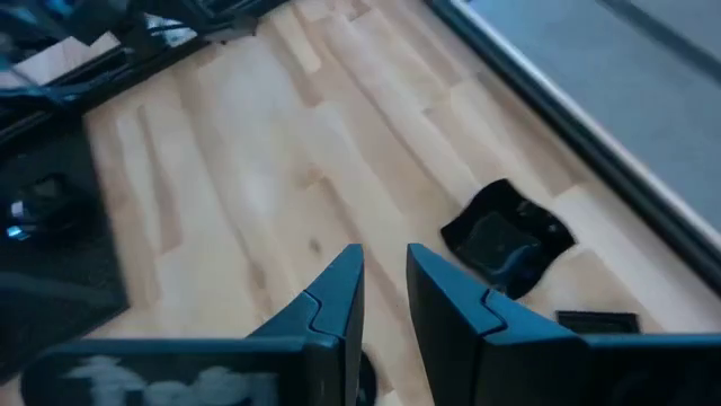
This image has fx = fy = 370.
26 inches: is the point at (x=91, y=147) farther than that from the camera? Write 1 for yes and 0 for no.
0
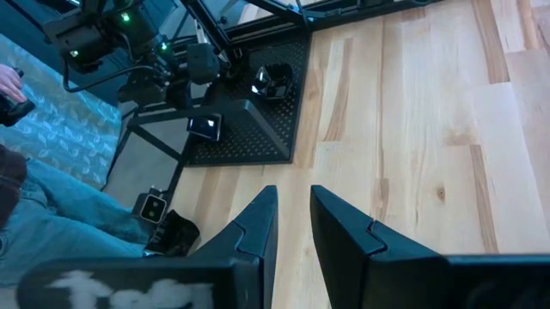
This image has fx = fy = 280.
9 inches: is the point at (x=532, y=151) farther than that from the camera? Write 1 for yes and 0 for no.
1
